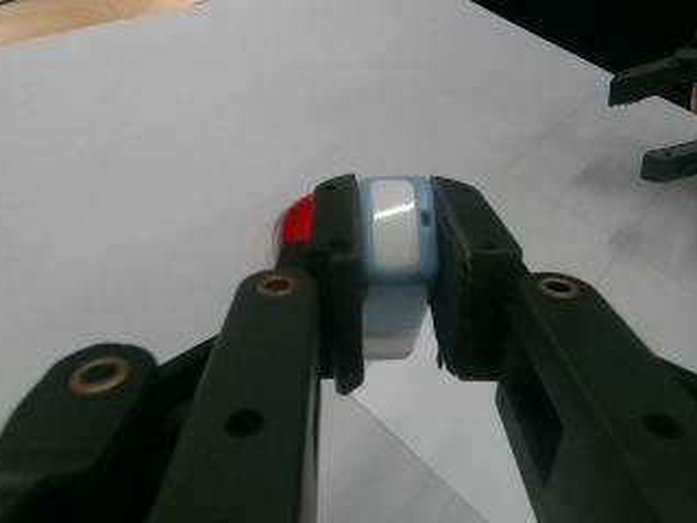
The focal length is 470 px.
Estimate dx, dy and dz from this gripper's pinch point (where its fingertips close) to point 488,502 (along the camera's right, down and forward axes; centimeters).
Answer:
(4.9, 10.1, 7.9)

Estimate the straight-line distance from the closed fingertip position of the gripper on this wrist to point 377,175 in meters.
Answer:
0.201

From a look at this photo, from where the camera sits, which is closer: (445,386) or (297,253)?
(297,253)

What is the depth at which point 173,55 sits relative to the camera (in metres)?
0.344

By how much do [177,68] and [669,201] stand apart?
370 mm

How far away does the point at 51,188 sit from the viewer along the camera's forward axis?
24.8 cm

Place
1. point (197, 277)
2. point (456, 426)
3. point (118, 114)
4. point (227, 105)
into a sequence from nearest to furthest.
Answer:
point (456, 426)
point (197, 277)
point (118, 114)
point (227, 105)

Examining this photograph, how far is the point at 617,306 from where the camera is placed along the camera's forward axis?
266mm

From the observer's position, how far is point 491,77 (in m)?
0.417

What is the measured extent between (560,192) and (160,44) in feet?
1.013

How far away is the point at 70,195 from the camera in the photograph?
0.247 m

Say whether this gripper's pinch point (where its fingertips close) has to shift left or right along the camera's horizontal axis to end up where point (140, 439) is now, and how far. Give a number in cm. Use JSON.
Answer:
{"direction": "left", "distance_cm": 3.3}

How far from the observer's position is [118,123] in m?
0.288

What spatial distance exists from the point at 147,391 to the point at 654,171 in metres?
0.308

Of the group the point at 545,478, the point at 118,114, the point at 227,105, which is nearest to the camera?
the point at 545,478

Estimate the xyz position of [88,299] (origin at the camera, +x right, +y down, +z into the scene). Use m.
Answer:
(-0.116, 0.017, 0.212)

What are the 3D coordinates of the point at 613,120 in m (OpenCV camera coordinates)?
(0.232, -0.123, 0.407)

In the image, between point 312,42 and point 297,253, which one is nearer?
point 297,253

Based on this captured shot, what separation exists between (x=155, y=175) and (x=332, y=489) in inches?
7.49

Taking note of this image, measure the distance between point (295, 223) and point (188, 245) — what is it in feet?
0.180

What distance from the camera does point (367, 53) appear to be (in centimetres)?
40.3

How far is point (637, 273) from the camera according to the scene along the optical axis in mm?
286

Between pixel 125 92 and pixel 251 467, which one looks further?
pixel 125 92

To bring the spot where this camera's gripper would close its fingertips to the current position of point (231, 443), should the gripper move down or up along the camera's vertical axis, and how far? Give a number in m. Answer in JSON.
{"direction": "down", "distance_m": 0.024}

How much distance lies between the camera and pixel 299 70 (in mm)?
363

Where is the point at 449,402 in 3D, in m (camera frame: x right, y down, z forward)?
(0.045, 0.063, 0.210)

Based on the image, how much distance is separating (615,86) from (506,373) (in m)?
0.312
